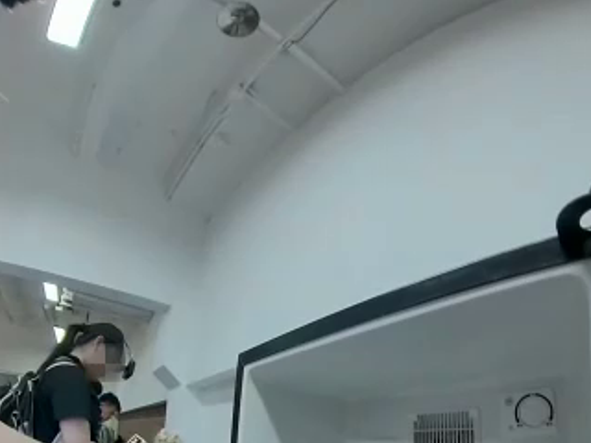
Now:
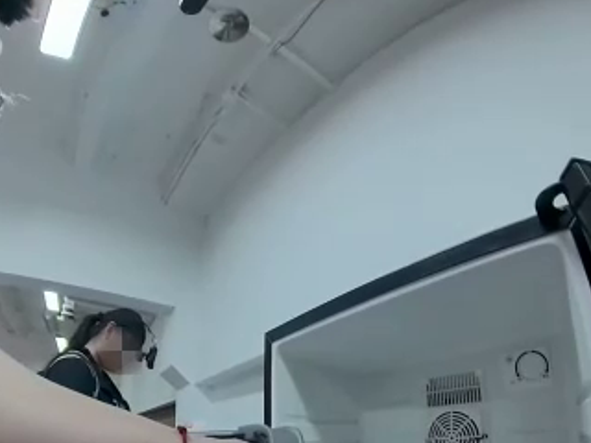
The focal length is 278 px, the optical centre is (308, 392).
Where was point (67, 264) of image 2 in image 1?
[69, 255]
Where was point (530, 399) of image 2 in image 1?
out of view
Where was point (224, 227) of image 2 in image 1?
[227, 230]
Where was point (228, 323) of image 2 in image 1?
[222, 328]
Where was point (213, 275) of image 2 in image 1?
[212, 278]
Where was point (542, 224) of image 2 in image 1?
[563, 249]
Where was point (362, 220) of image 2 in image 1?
[364, 232]
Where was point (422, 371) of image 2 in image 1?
[411, 406]
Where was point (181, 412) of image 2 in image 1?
[171, 413]
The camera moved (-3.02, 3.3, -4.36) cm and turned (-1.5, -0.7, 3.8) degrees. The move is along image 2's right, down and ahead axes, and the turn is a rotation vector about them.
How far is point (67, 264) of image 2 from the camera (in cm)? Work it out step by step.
Same point in image 1: (69, 255)
Lens distortion: too large to triangulate
Estimated depth ≈ 158.0 cm
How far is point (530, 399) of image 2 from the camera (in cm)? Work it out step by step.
Same point in image 1: out of view, so can't triangulate
Estimated depth ≈ 32.2 cm
